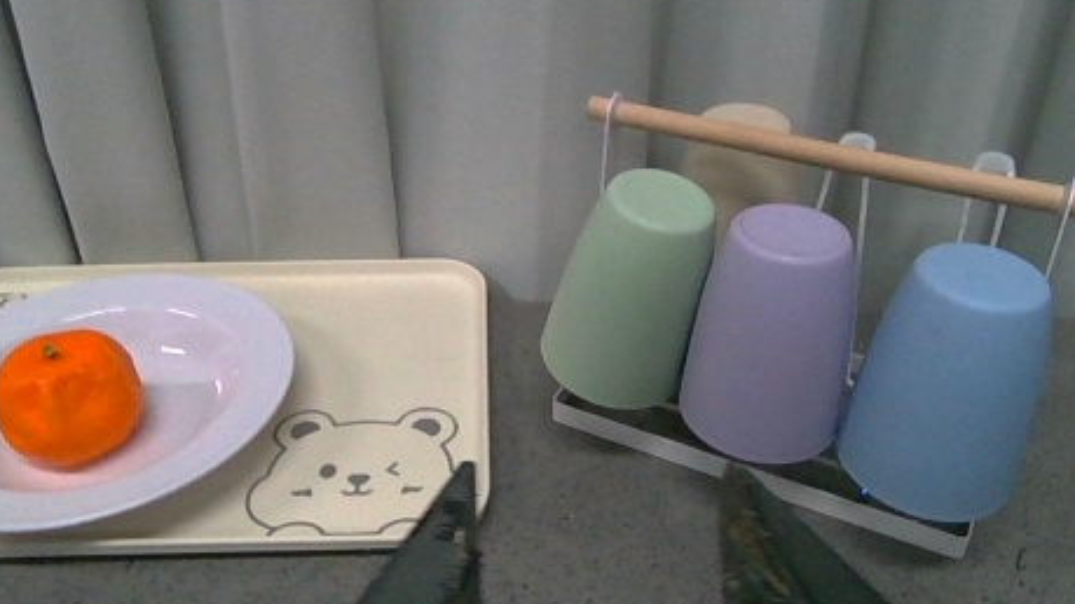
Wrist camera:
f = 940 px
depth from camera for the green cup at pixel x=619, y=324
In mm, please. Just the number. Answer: 452
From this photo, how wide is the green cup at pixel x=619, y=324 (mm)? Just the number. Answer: 67
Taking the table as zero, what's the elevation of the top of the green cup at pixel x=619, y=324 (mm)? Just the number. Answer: 163
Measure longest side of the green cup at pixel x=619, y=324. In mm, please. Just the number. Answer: 121
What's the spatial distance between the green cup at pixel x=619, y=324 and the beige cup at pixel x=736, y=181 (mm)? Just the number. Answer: 125
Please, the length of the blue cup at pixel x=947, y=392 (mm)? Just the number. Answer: 123
